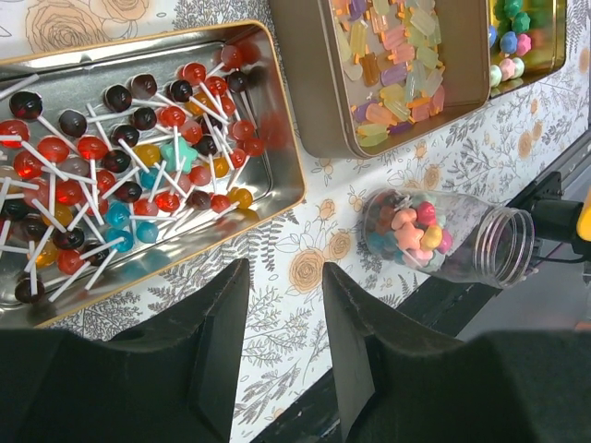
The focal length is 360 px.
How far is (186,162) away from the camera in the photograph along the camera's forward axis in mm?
231

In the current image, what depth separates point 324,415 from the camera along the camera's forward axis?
372 millimetres

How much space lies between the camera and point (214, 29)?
199 millimetres

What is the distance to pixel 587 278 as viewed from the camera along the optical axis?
784mm

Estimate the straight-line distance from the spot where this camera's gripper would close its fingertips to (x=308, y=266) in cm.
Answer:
17.8

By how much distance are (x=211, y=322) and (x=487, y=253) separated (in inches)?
9.71

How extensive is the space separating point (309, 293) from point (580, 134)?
61.3 cm

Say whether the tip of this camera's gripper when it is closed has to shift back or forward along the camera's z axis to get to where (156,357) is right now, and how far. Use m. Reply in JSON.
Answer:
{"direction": "back", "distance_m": 0.101}

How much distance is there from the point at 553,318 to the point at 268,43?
78.6cm

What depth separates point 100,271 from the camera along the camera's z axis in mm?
207

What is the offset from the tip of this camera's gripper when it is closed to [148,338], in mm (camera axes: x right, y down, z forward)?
(-26, 4, -79)

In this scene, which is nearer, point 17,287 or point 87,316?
point 17,287

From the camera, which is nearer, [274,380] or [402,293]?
[274,380]

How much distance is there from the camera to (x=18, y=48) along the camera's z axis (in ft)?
0.615

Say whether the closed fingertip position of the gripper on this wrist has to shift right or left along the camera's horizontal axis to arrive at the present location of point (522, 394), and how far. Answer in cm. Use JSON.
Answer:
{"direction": "right", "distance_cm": 2.1}

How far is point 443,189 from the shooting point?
0.421 meters

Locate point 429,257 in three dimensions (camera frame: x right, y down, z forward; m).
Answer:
(0.119, 0.027, 0.303)

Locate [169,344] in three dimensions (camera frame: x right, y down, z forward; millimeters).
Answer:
(-21, 21, 64)

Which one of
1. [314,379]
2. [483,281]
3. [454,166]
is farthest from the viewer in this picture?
[454,166]

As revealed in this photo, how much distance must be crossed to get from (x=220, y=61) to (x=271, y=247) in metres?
0.144

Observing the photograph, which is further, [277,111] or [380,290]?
[380,290]

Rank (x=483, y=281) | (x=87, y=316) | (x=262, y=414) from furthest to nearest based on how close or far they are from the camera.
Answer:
(x=262, y=414) → (x=483, y=281) → (x=87, y=316)

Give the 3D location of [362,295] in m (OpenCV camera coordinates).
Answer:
(0.021, 0.020, 0.103)

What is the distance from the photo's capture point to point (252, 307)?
11.76 inches

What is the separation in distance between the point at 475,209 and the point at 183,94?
0.763 feet

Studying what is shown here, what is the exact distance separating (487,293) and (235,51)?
489 millimetres

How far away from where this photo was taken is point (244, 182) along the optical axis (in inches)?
10.76
